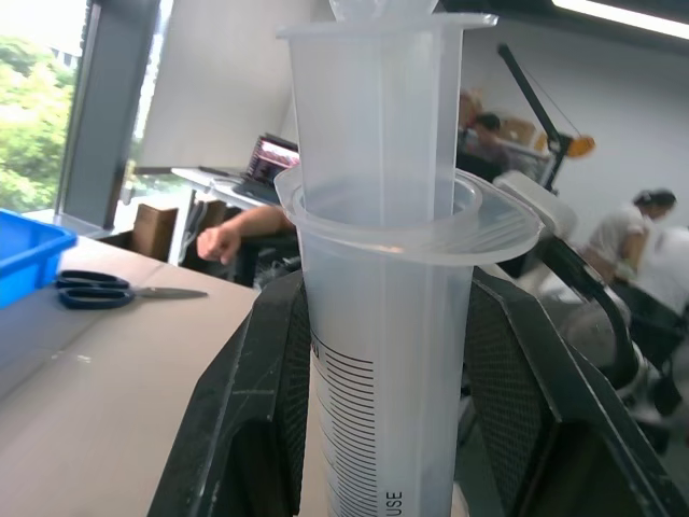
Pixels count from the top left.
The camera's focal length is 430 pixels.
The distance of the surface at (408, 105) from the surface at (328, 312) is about 1.6 in.
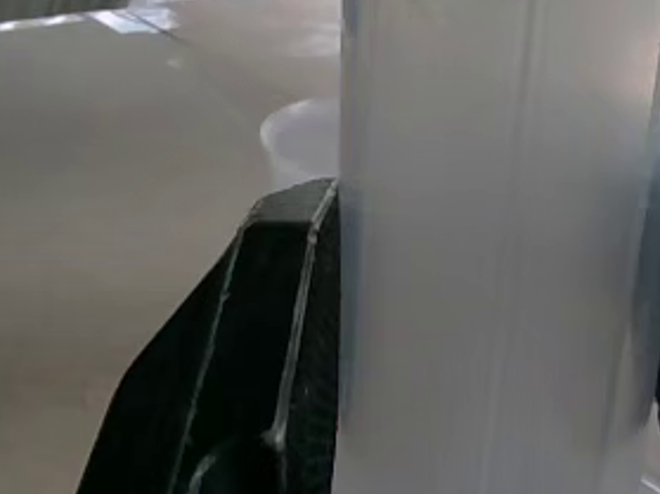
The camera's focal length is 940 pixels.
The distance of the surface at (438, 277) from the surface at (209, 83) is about 18.6 in.
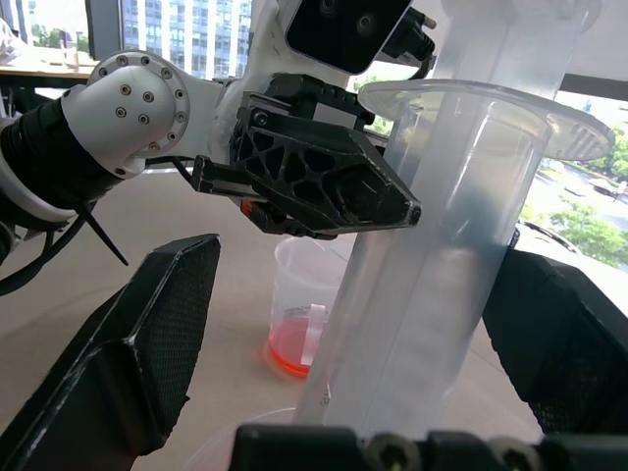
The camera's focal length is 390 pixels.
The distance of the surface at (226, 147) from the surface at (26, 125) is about 5.5 in.
